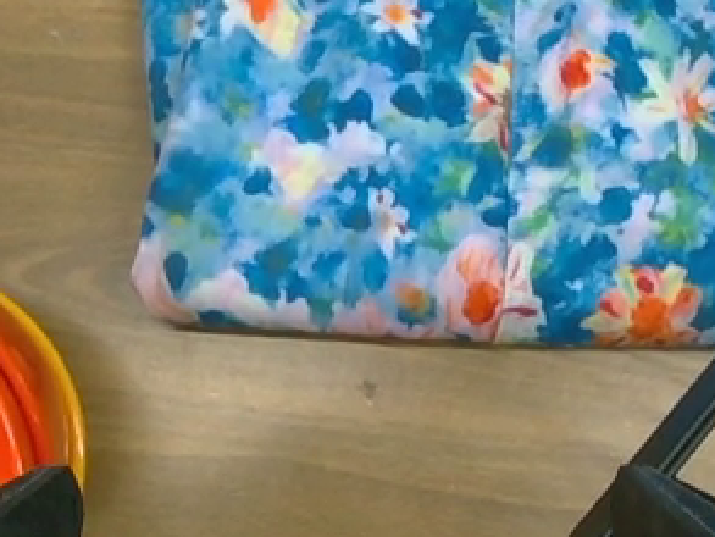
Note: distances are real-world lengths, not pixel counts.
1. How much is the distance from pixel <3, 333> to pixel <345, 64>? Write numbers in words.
Fourteen centimetres.
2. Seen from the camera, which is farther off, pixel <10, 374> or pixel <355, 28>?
Pixel <355, 28>.
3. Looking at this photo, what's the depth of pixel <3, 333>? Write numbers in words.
Twenty-four centimetres.
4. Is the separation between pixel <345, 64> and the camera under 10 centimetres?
No.
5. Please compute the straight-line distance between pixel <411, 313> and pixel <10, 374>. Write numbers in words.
Twelve centimetres.
